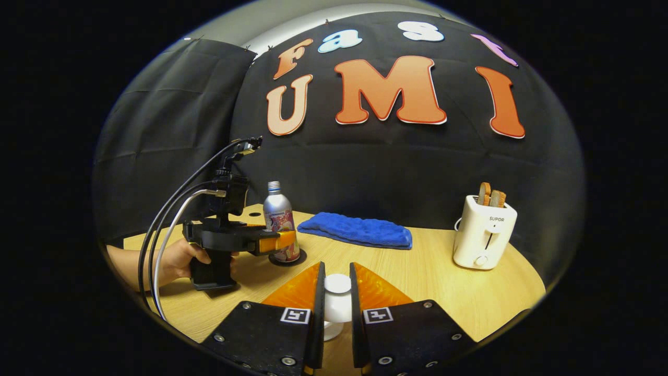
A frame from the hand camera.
camera depth of the coaster seen at column 300, row 259:
35.8 cm
distance between the coaster seen at column 300, row 259 and the white teacup lid seen at column 337, row 288:
28.2 cm
farther from lens, the blue cloth seen at column 357, row 230 or the white teacup lid seen at column 337, row 288:
the blue cloth
the bottle seen at column 279, row 219 z distance from camera:
29.9 cm
straight-line distance the bottle seen at column 279, row 219 to the blue cloth seen at column 357, row 230:
25.6 cm
point-to-point distance the wooden table seen at column 443, row 282–the point at column 312, row 253:
31.9 cm
